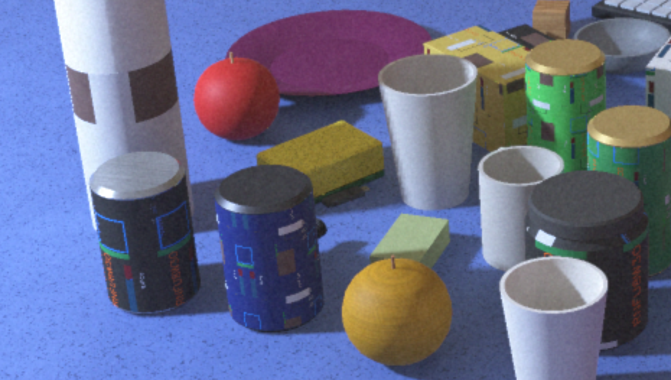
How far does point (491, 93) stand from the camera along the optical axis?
1522mm

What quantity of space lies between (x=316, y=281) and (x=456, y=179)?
195 mm

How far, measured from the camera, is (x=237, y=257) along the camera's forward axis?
51.07 inches

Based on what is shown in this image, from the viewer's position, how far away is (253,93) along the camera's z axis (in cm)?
157.7

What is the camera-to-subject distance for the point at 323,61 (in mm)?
1750

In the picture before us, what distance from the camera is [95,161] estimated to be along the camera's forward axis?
1.440 m

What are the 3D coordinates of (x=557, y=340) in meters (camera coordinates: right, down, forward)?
(0.148, 0.100, 1.157)

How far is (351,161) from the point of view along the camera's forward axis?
1502 mm

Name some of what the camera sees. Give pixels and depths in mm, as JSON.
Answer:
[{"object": "jar", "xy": [598, 237], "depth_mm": 1217}, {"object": "plug", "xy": [345, 197], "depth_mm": 1492}, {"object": "block", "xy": [414, 240], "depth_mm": 1388}, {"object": "can", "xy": [145, 231], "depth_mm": 1322}]

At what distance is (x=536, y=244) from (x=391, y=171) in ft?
1.042

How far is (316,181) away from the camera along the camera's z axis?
1.487 metres

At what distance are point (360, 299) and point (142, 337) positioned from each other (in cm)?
19.4

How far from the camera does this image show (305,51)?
1776 millimetres

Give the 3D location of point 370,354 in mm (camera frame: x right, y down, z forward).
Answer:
(25, 118, 1249)
